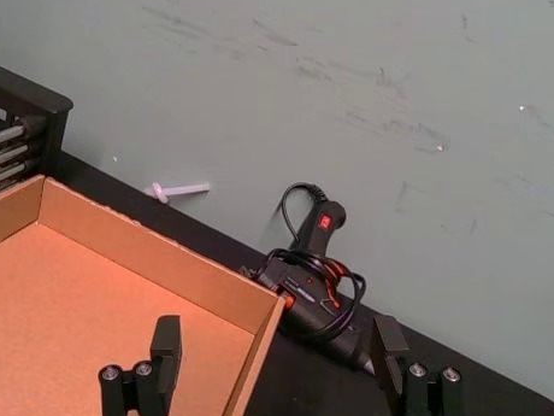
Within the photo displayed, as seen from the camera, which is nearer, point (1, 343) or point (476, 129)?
point (1, 343)

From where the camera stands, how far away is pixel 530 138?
1.150 feet

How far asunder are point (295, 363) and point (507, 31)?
0.27 metres

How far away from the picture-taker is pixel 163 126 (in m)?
0.43

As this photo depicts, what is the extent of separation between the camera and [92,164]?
47.3 centimetres

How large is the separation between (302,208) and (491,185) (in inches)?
6.09

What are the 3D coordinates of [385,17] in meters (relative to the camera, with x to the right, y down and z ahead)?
(0.080, -0.140, 0.345)

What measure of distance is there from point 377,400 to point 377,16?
27.6cm

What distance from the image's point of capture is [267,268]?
351 mm

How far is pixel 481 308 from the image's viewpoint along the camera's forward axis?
1.356ft

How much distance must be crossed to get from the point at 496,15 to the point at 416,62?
0.198ft

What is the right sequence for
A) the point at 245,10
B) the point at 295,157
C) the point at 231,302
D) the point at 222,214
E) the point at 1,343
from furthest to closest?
the point at 222,214
the point at 295,157
the point at 245,10
the point at 231,302
the point at 1,343

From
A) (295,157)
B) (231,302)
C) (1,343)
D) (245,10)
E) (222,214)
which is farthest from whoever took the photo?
(222,214)

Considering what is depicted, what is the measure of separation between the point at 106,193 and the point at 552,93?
0.37 meters

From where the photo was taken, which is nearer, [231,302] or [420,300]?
[231,302]

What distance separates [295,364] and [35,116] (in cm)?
25.5

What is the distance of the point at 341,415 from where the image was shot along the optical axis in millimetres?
315

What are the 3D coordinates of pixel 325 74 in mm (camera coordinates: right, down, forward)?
(38, -106, 373)

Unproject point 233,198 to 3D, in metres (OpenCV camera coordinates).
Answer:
(-0.041, -0.009, 0.440)

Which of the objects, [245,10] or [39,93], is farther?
[245,10]

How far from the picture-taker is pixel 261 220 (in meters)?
0.44

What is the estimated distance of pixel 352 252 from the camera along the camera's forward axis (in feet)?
1.40

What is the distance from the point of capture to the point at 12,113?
33.8 centimetres
